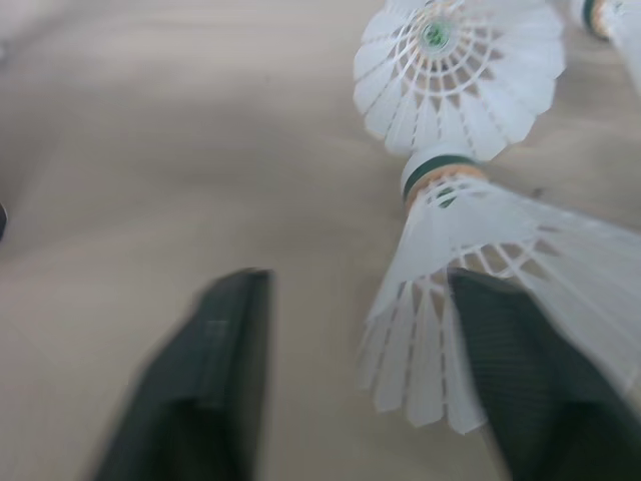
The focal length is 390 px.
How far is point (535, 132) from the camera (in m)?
0.139
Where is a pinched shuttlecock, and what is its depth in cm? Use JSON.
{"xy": [613, 20], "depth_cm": 15.1}
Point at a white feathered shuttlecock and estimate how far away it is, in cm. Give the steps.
Position in the image: (464, 72)
Edge pixels: (356, 80), (555, 80)
Size in pixels = 555 - 356 = 199 px
Actual size: about 6.9 cm
Depth = focal length * actual size / size in pixels = 390 * 6.9 / 199 = 13.5 cm
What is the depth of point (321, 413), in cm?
8.7
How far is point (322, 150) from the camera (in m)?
0.155
